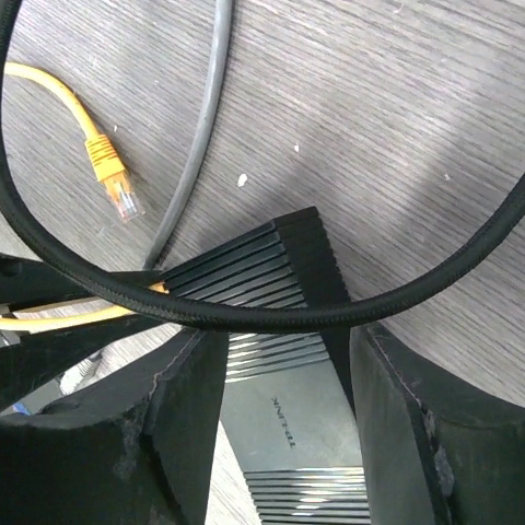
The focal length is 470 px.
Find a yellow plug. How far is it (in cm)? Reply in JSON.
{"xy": [102, 153], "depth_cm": 22.3}
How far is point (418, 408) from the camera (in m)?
0.07
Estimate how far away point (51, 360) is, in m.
0.17
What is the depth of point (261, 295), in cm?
16.0
